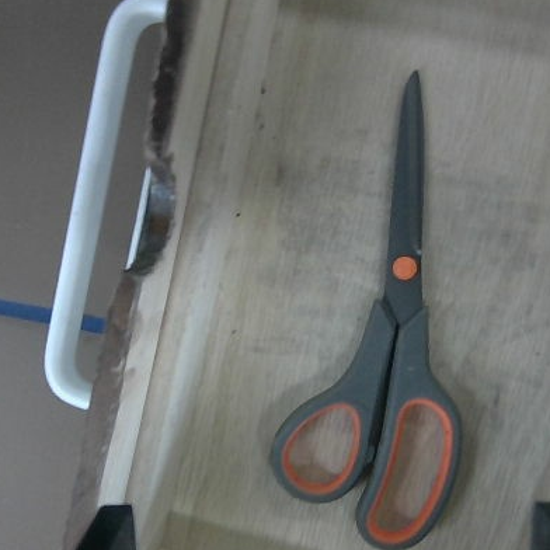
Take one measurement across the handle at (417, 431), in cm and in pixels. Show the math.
Actual size ≈ 3.1 cm
Edges: (384, 424), (459, 441)
Size in pixels = sqrt((459 - 384)^2 + (441 - 424)^2) = 77 px
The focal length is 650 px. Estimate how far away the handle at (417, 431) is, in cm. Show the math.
Distance from the camera = focal length * actual size / size in pixels = 650 * 3.1 / 77 = 26.2 cm
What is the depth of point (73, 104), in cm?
39.4
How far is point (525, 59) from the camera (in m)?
0.254
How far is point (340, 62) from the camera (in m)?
0.263
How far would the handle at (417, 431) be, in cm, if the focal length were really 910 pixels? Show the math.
Distance from the camera = focal length * actual size / size in pixels = 910 * 3.1 / 77 = 36.6 cm
